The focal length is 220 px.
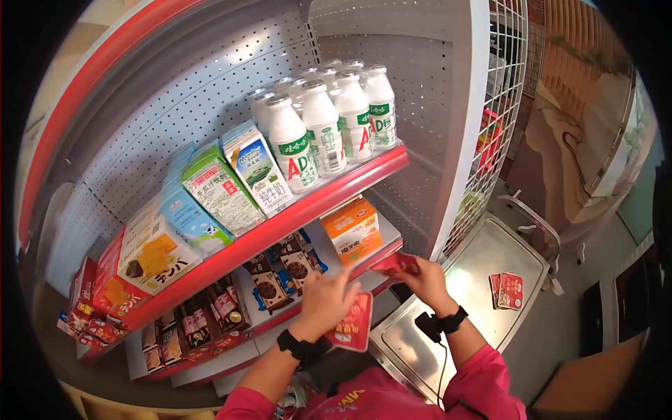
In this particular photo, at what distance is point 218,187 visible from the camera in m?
0.227

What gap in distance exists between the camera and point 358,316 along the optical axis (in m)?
0.345

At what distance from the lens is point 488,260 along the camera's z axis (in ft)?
2.171

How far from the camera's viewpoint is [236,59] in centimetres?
32.9

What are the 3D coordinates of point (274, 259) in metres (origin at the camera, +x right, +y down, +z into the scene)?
(-0.204, 0.132, 0.612)

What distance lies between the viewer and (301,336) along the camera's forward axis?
28.8cm

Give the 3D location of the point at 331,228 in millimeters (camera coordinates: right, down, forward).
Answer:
(-26, 29, 484)

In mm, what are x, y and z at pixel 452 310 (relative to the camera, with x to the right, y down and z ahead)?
(197, 169, 323)

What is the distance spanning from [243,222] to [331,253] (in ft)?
1.187

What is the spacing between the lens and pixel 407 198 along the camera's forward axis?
677 mm

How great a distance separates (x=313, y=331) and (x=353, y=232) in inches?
9.87

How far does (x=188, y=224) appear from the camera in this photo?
0.230 m

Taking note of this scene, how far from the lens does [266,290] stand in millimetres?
509

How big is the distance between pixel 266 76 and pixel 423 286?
55.2 centimetres

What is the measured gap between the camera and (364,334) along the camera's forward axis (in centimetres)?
34.0

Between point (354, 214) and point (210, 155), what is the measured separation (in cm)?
35.1
